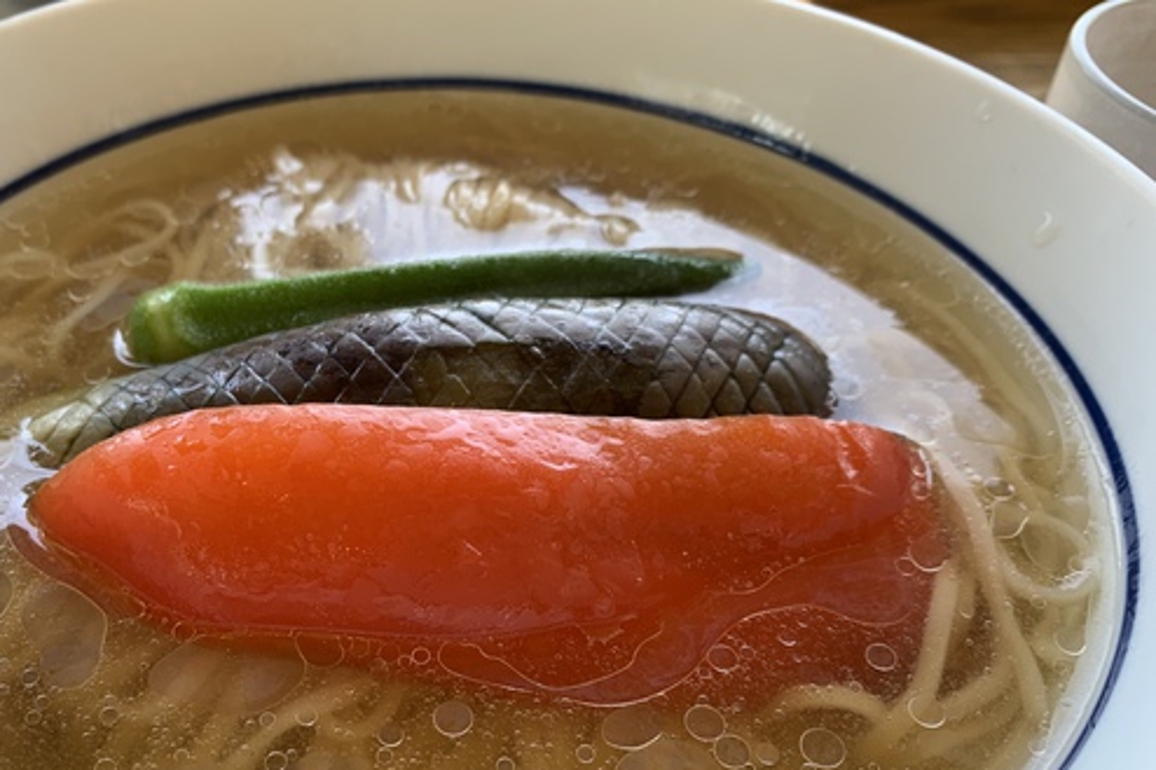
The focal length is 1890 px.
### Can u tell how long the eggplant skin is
11.0 centimeters

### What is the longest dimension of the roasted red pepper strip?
11.7 centimeters

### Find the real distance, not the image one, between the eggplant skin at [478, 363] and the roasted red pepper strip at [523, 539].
3.1 centimeters

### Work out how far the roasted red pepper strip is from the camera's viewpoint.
24.0 centimeters

